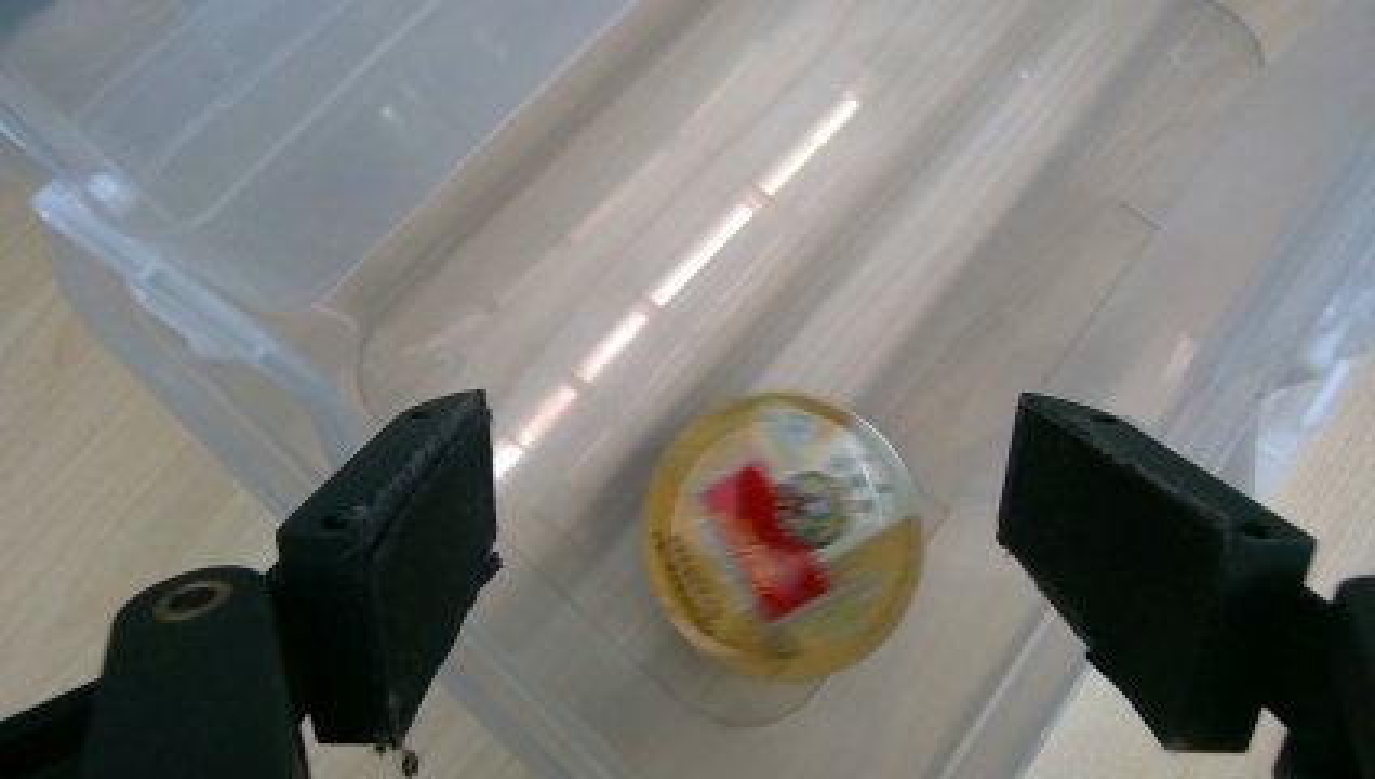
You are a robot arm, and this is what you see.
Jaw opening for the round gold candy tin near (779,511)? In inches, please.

2.8 inches

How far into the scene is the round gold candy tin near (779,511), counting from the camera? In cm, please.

18.1 centimetres

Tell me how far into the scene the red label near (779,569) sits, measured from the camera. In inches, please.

7.0 inches

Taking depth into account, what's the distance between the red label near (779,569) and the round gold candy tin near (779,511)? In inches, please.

0.6 inches

